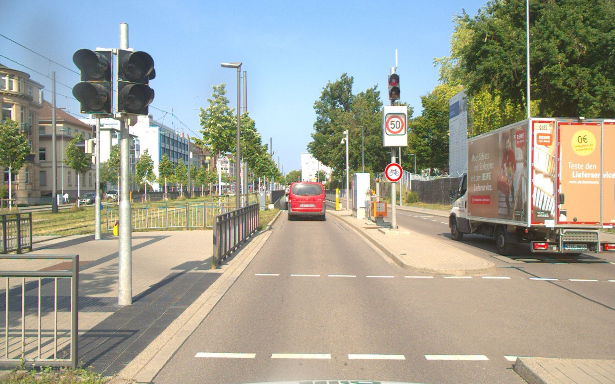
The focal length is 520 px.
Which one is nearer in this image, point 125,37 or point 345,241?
point 125,37

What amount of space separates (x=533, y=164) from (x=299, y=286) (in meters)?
5.89

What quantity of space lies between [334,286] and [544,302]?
3.05 m

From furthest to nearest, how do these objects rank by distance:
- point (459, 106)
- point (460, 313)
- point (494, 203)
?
1. point (459, 106)
2. point (494, 203)
3. point (460, 313)

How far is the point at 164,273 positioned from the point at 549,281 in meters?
6.69

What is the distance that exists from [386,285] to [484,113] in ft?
169

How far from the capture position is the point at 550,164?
10788mm

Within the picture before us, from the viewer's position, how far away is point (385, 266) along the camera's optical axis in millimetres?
10507

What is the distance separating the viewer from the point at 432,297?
725 cm

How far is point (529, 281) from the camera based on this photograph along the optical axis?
346 inches

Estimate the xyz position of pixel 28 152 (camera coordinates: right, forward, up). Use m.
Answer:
(-17.60, 32.02, 2.15)

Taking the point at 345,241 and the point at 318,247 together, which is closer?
the point at 318,247

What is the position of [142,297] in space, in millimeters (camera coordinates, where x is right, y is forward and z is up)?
(-2323, 7054, -1410)

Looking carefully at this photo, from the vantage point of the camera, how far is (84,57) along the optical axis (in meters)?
6.24

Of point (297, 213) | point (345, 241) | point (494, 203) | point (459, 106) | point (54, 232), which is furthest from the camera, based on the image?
point (459, 106)

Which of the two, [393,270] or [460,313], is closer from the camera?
[460,313]

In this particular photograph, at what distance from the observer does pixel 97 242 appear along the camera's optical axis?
48.5ft

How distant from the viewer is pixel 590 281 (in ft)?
29.3

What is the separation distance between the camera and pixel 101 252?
12.1 metres

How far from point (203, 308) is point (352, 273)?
12.3 ft

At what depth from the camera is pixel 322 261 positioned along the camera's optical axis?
11.0 metres

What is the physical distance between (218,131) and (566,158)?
13964 millimetres

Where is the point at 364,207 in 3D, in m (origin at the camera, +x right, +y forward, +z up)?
(2.59, 25.51, -0.87)
